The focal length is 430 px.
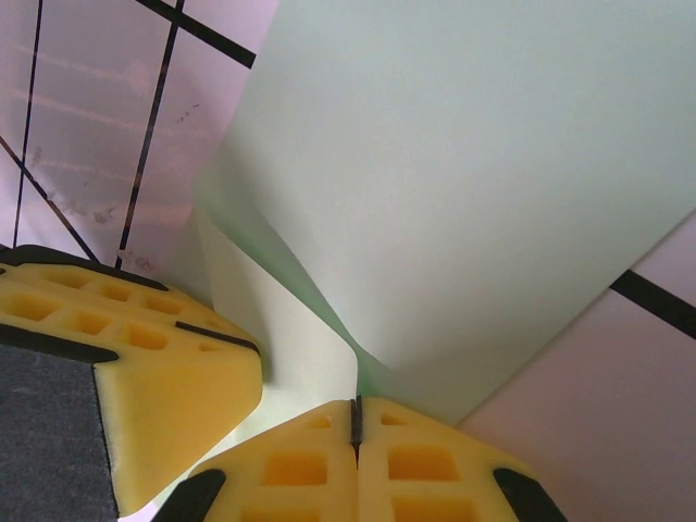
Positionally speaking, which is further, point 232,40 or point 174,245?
point 174,245

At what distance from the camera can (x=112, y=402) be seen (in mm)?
81

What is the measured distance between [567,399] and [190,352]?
0.252ft

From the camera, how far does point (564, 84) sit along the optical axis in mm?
70

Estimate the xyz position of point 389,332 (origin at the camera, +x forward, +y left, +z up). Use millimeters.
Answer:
(95, -9, -15)

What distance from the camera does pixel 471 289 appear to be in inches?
3.27

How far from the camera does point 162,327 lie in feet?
0.333

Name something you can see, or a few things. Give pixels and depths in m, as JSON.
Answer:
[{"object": "sheet", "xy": [479, 185], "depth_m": 0.080}]

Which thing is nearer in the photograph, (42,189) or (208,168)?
(208,168)

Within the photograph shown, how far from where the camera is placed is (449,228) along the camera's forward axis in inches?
3.32

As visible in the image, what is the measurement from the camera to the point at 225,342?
0.354 ft

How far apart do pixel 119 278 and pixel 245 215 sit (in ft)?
0.132

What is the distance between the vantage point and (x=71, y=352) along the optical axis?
8.0 cm

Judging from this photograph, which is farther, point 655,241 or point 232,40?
point 232,40

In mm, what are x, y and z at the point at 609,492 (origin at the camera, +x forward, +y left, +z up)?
(72, -45, -38)

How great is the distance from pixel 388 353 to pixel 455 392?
0.016m

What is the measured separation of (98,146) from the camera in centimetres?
16.5

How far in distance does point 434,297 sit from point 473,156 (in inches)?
1.13
